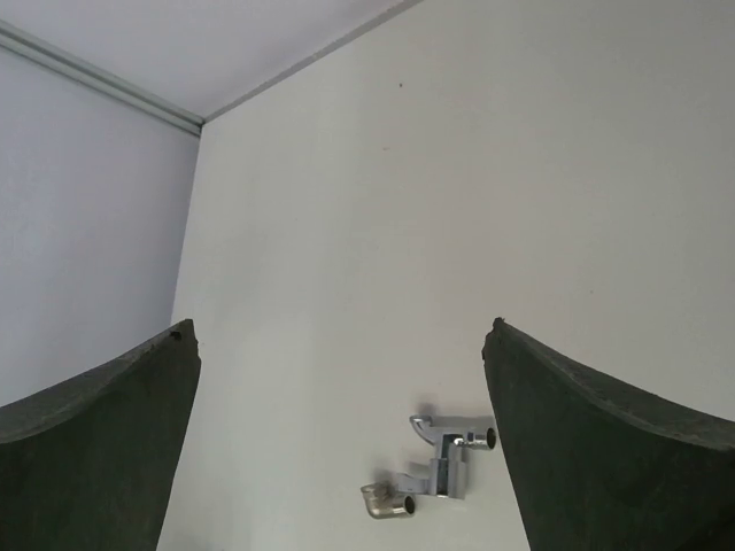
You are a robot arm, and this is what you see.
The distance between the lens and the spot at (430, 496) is 42.4 cm.
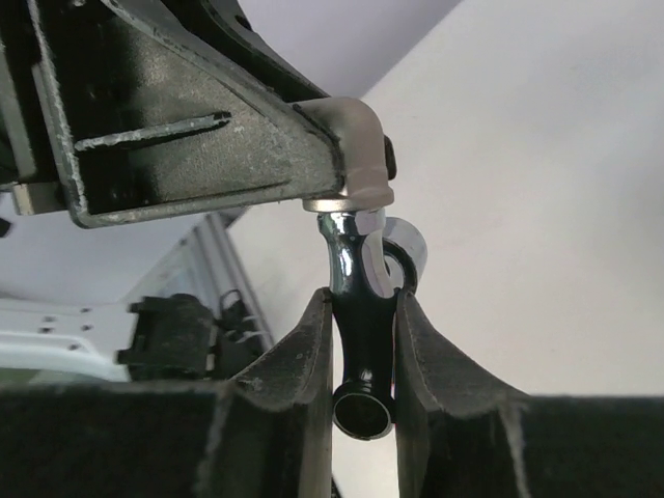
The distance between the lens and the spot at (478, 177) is 45.8 cm.
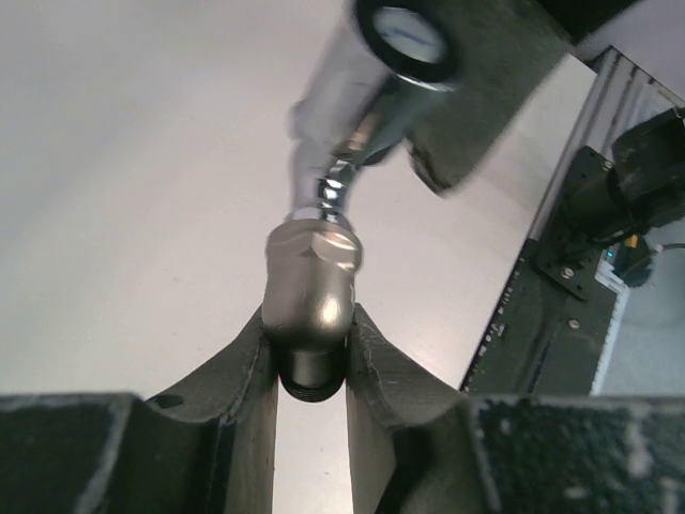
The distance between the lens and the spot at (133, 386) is 33.5 cm.
